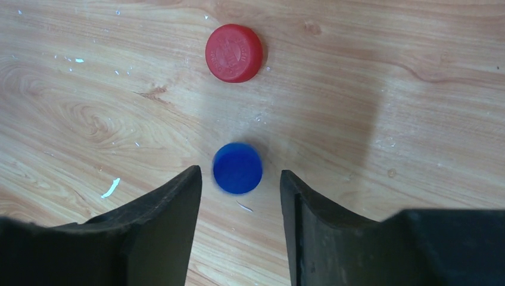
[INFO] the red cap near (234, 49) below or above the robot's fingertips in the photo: above
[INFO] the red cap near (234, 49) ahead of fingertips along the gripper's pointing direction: 4.6 centimetres
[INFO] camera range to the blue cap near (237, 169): 14.6 centimetres
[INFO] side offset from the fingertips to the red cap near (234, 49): 0.3 centimetres to the left
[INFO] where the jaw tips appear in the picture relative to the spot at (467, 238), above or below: above
